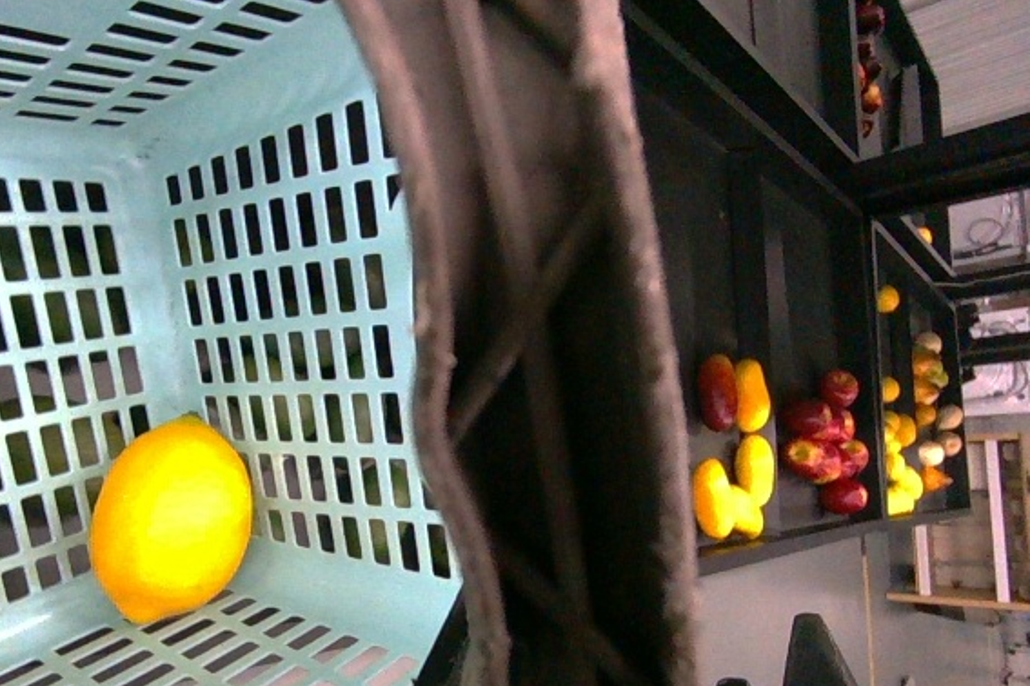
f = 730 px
- From this photo, how wide is the lemon near (177, 505)?
- It measures about 2.8 in.
- I want to know how far the basket near (140, 224) is from the lemon near (177, 505).
- My estimate is 5.0 in.
- How far off is the lemon near (177, 505) from whoever took this picture?
- I'd say 11.2 in.
